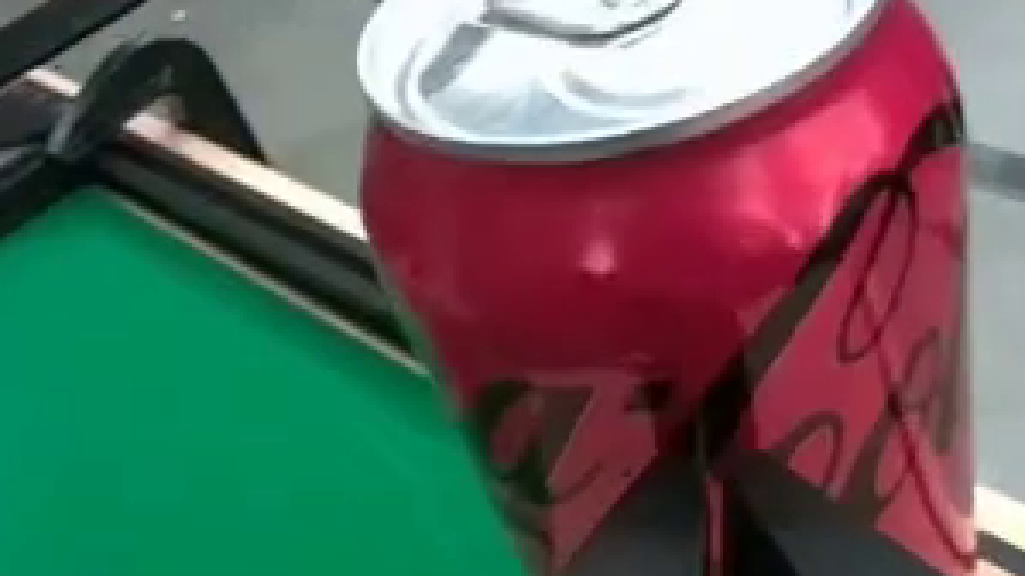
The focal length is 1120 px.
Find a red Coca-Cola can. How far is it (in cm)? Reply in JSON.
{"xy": [666, 152], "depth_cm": 9.9}
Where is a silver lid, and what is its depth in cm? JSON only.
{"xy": [649, 1], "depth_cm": 11.1}
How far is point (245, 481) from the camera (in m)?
0.31
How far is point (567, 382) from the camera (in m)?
0.11
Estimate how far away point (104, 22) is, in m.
0.11
